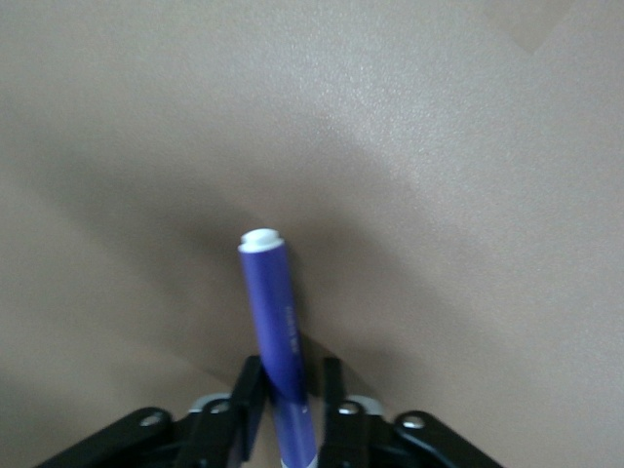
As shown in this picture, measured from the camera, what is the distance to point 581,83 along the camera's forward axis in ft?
0.418

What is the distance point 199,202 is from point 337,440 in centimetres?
9.1

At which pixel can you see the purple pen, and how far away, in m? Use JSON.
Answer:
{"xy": [275, 332], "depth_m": 0.133}

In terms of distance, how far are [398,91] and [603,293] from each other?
110 millimetres

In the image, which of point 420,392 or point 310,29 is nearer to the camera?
point 310,29

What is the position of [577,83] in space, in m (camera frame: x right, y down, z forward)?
(0.089, -0.053, 0.127)

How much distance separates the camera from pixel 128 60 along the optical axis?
0.128m

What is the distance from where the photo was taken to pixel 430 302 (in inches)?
5.73

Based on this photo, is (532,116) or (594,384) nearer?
(532,116)

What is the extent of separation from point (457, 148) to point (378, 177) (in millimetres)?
29

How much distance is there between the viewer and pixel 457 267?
5.61 inches

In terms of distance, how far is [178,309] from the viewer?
14.8 centimetres

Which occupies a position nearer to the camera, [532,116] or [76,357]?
[532,116]

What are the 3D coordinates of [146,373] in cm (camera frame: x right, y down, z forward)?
(-6.9, 5.6, 15.4)

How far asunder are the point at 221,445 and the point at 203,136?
0.319ft

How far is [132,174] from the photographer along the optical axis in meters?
0.136

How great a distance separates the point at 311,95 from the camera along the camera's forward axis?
0.425 feet

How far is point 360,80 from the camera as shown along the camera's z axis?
128mm
